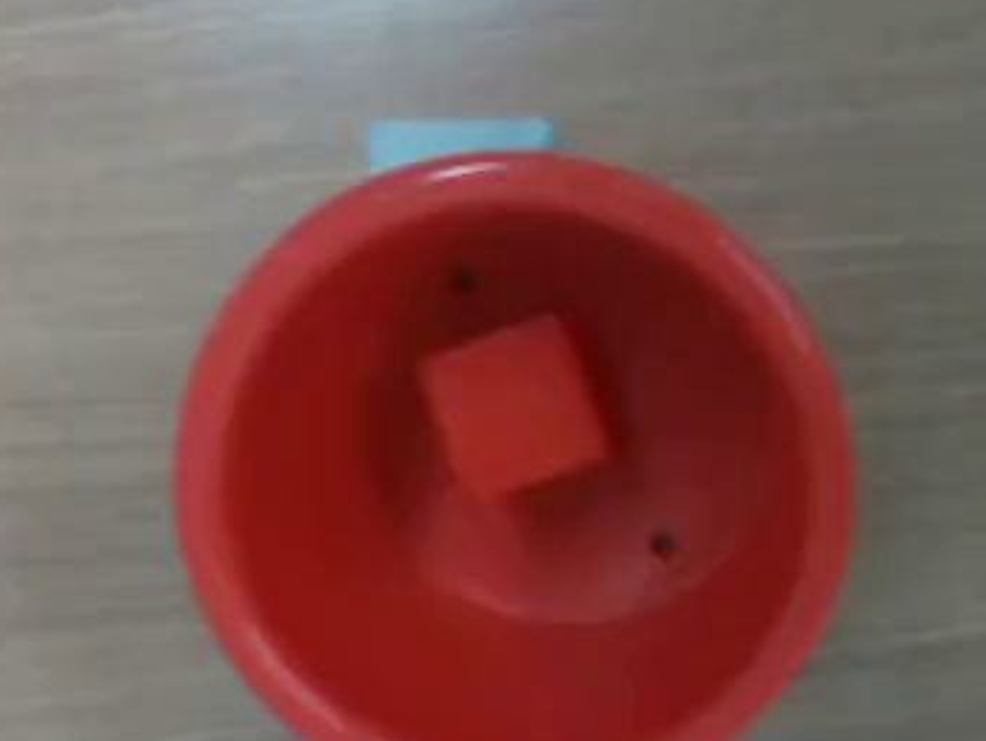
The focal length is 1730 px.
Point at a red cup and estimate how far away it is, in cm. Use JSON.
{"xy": [514, 480], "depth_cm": 28.3}
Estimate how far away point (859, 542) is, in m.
0.32
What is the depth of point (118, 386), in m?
0.32
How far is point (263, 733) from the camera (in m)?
0.33
